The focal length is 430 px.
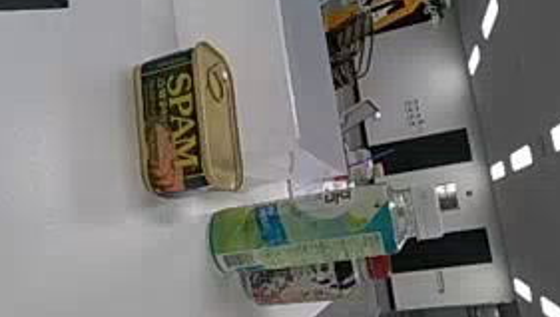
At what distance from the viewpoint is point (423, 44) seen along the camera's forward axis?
1034.8 cm

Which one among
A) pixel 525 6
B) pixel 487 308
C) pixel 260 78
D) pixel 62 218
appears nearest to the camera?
pixel 62 218

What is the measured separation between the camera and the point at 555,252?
594.5cm

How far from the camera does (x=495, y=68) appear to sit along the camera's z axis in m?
7.612

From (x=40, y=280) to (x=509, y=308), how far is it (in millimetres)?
11031

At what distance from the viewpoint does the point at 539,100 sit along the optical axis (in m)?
5.592

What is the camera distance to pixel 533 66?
18.452ft

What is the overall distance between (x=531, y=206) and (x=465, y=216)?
3.120m

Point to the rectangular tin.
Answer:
[188,120]

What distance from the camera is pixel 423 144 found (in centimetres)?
1029.7

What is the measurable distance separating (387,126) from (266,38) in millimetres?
10555

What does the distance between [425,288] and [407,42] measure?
5858 millimetres

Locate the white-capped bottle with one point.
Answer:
[303,230]

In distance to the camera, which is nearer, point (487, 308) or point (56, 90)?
point (56, 90)

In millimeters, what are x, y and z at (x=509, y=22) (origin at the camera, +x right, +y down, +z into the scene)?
(3373, -1997, 6380)

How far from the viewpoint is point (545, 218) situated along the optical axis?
6129mm

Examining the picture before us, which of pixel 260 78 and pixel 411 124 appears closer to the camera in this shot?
pixel 260 78

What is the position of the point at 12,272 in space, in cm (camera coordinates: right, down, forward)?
(-13.1, 5.6, 20.9)

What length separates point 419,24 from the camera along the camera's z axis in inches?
411.41
